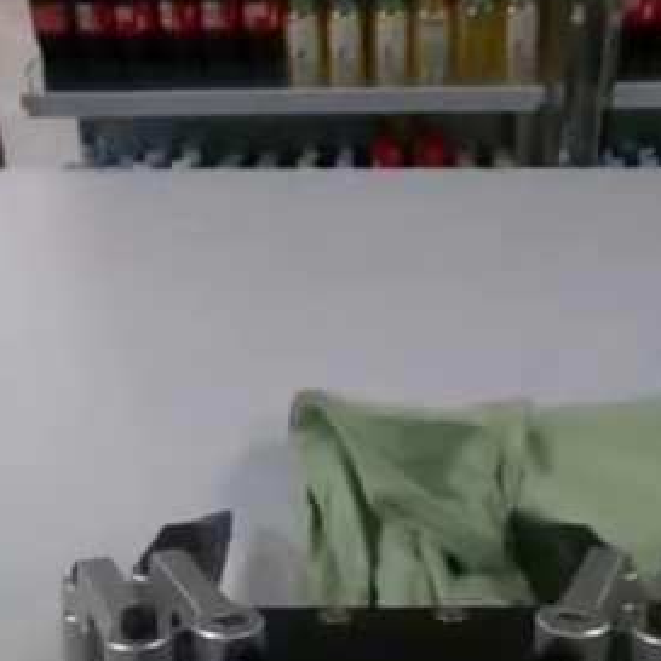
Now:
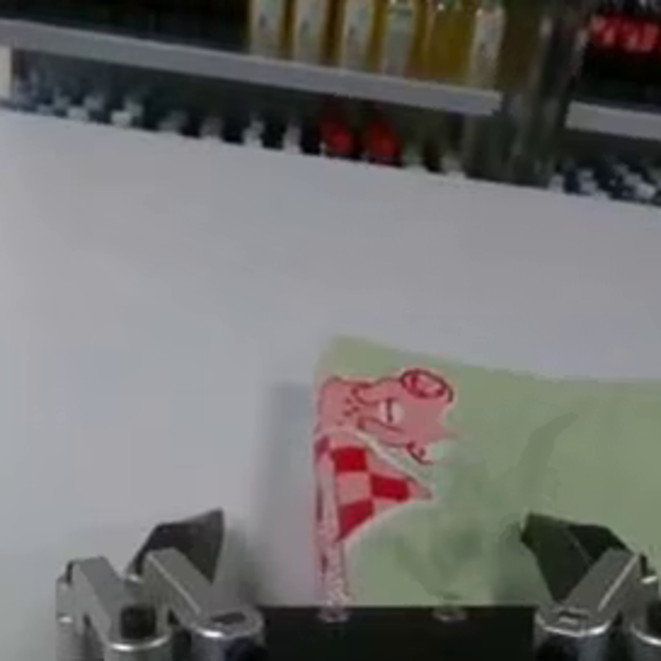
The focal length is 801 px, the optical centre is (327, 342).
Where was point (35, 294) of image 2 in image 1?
[67, 323]
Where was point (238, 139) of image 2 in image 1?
[291, 166]
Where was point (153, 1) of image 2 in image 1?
[197, 53]
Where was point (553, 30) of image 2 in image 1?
[586, 15]
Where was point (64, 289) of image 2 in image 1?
[93, 316]
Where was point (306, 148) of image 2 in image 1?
[357, 165]
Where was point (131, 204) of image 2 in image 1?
[159, 236]
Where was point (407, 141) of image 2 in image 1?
[458, 145]
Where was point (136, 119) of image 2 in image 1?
[194, 164]
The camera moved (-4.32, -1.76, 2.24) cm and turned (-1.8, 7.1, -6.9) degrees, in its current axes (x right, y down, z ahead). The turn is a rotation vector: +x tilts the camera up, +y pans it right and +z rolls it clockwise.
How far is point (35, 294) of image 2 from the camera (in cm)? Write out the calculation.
Same point in image 1: (67, 323)
Lens distortion: small
Corrected for the turn = (67, 323) rotated by (1.8, -7.1, 6.9) degrees = (-42, 257)
Parallax in x = -42 − 35 = -77 px
Pixels from centre = -42 − 327 = -369 px
Depth = (focal length × move right − pixels from centre × move ahead) ÷ parallax = (801 × (-4.32) − (-369) × 2.24) ÷ (-77) = (-3460.32 − (-826.56)) ÷ (-77) = -2633.76 ÷ (-77) = 34.2 cm
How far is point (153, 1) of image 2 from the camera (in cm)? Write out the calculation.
Same point in image 1: (197, 53)
Lens distortion: small
Corrected for the turn = (197, 53) rotated by (1.8, -7.1, 6.9) degrees = (130, -4)
Parallax in x = 130 − 153 = -23 px
Pixels from centre = 130 − 327 = -197 px
Depth = (focal length × move right − pixels from centre × move ahead) ÷ parallax = (801 × (-4.32) − (-197) × 2.24) ÷ (-23) = (-3460.32 − (-441.28)) ÷ (-23) = -3019.04 ÷ (-23) = 131.3 cm
